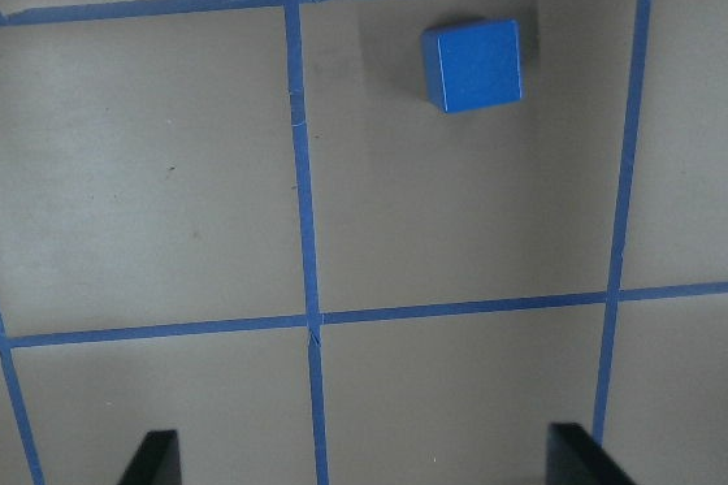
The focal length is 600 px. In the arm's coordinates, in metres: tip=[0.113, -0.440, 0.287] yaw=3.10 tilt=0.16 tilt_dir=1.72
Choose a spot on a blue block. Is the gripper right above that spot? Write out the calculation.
Blue block: at (472, 60)
Spot straight below the gripper: (320, 199)
Gap right in the image ≈ 0.092 m
Gap up in the image ≈ 0.095 m
Image right, in the arm's axes = (cos(yaw), sin(yaw)) = (cos(3.10), sin(3.10)) = (-0.999, 0.042)
Image up, in the arm's axes = (-sin(yaw), cos(yaw)) = (-0.042, -0.999)
Move = gap right · image right + gap up · image up = 0.092 · (-0.999, 0.042) + 0.095 · (-0.042, -0.999) = (-0.096, -0.091) m
Goal = tip + move = (0.113, -0.440) + (-0.096, -0.091) = (0.017, -0.531) m
Distance to move = √((-0.096)² + (-0.091)²) = 0.132 m
Lined up (within 0.02 m)? 0.132 ≥ 0.02, so no
